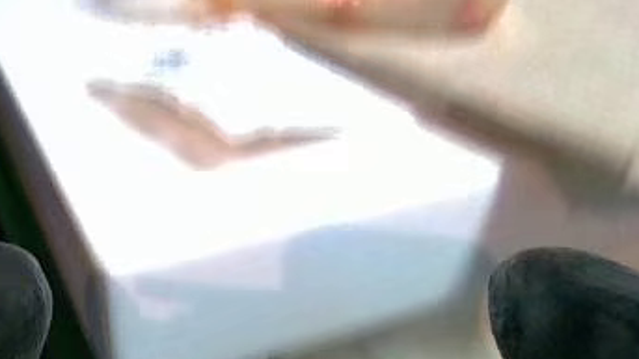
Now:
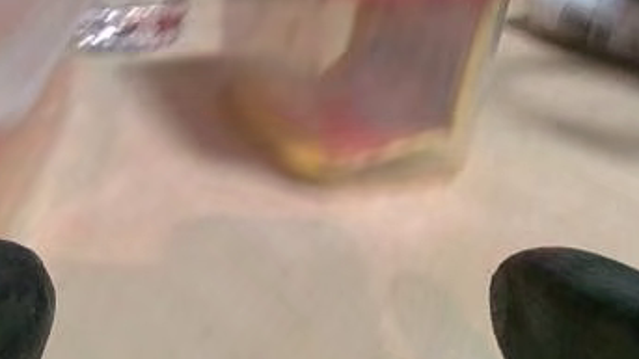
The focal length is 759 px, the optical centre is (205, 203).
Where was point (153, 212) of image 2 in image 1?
[583, 1]
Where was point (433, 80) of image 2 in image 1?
out of view
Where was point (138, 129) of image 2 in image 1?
out of view
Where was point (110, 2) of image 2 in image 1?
out of view
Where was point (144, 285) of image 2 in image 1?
[601, 27]
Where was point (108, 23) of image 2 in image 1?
out of view
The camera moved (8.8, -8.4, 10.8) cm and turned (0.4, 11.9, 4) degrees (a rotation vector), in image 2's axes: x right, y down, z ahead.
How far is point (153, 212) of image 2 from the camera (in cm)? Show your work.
Same point in image 1: (583, 1)
Lens distortion: small
Without the rotation = (583, 1) rotated by (-0.4, -11.9, -4) degrees = (389, 3)
Parallax in x = 389 - 153 = 236 px
Pixels from centre = 389 - 205 = 184 px
Depth = (focal length * move right - pixels from centre * move ahead) / parallax = (759 * 8.8 - 184 * 10.8) / 236 = (6679.2 - 1987.2) / 236 = 4692 / 236 = 19.9 cm
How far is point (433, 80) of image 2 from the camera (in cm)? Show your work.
Same point in image 1: out of view, so can't triangulate
Estimated depth: about 20.3 cm
